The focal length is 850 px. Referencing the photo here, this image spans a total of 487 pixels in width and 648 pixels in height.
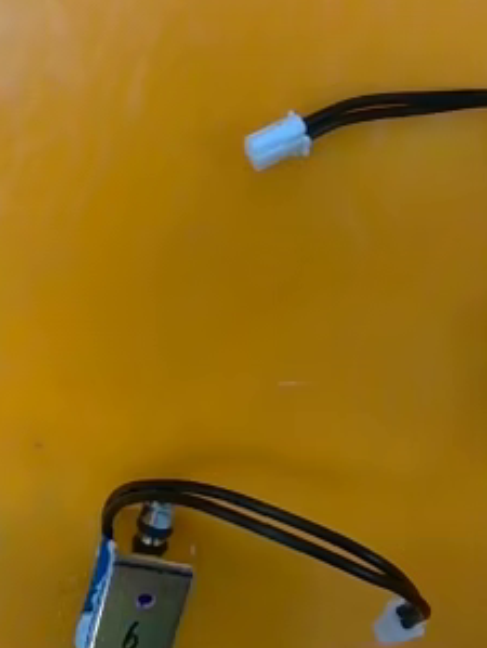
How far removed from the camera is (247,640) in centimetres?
15.4

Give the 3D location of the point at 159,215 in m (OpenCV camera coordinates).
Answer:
(-0.013, -0.016, 0.129)

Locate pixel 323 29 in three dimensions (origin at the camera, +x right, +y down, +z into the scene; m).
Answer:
(0.011, -0.043, 0.126)

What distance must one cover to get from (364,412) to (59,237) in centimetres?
5.8

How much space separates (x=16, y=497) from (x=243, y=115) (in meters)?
0.071

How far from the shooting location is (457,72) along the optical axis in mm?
131

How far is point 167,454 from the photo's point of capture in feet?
0.460

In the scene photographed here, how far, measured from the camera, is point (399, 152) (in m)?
0.133

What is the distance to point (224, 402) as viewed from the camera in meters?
0.139

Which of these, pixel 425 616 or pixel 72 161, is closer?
pixel 72 161

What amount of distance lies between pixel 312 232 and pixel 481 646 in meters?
0.086

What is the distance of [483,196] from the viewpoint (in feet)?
0.450

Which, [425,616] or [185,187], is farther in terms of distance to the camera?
[425,616]

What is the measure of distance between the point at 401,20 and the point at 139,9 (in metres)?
0.038

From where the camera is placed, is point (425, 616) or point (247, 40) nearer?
point (247, 40)

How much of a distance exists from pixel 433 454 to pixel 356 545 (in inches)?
0.82

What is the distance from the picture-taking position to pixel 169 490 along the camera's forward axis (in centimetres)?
13.9

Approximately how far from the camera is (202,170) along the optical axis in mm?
128

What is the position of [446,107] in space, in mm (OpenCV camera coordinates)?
(30, -32, 130)

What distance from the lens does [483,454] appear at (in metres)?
0.150

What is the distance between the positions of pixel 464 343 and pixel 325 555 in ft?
0.142
